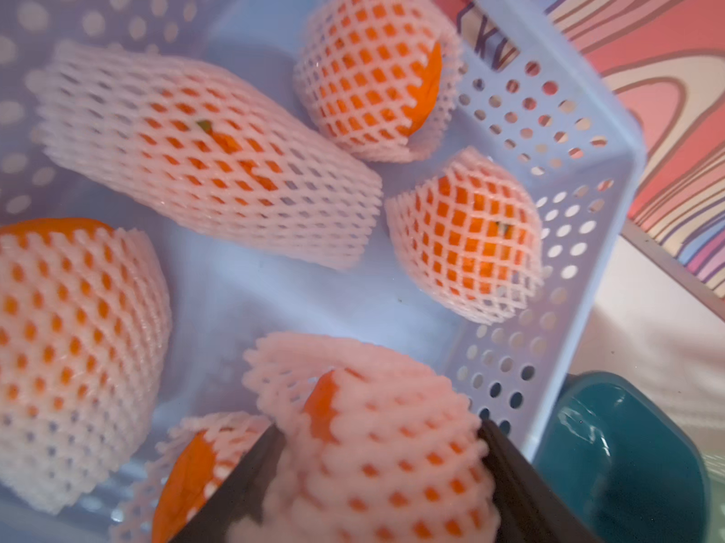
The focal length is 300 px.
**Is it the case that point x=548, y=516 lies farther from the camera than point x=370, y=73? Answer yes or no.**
no

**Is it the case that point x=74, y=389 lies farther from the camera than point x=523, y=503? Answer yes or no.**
yes

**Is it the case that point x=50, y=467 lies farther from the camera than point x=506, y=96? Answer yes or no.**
no

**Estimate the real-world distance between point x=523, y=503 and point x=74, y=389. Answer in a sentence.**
The distance is about 14.5 centimetres.

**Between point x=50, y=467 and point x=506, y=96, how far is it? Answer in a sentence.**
The distance is about 27.2 centimetres.

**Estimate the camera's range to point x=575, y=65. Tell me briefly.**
Roughly 15.4 centimetres from the viewpoint.

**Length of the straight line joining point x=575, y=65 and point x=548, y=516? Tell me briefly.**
About 19.3 centimetres apart.

